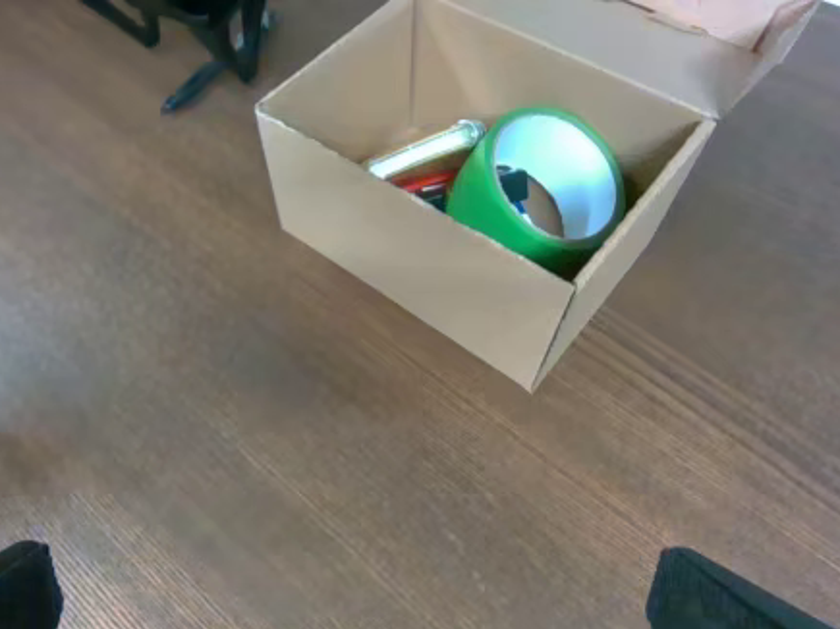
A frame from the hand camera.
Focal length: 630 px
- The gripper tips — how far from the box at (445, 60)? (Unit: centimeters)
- approx 37.4 centimetres
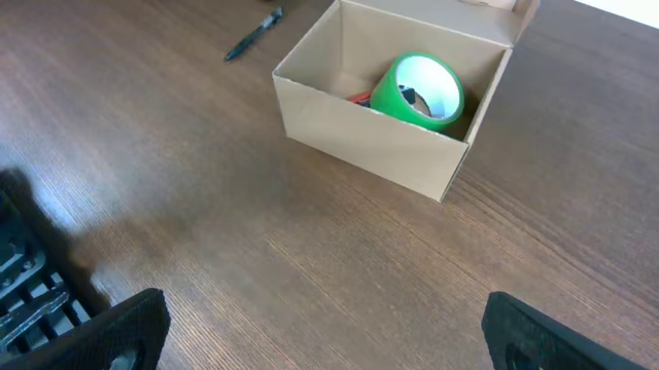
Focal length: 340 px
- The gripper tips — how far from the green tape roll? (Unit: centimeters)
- approx 32.8 centimetres
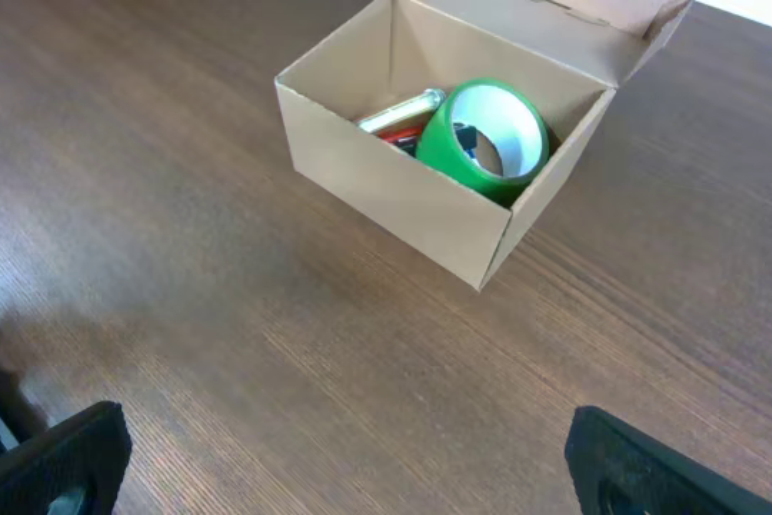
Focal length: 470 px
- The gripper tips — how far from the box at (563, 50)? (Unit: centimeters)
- approx 34.3 centimetres
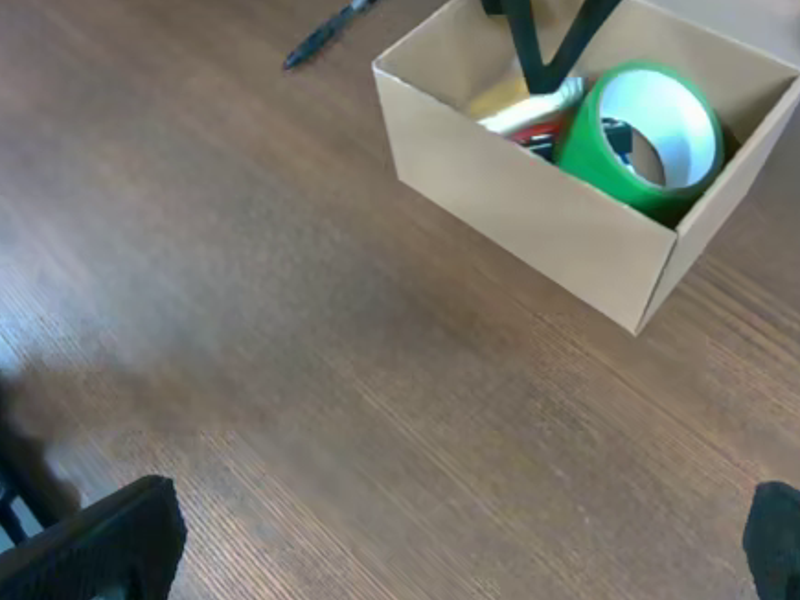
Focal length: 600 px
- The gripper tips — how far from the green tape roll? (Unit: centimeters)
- approx 33.1 centimetres
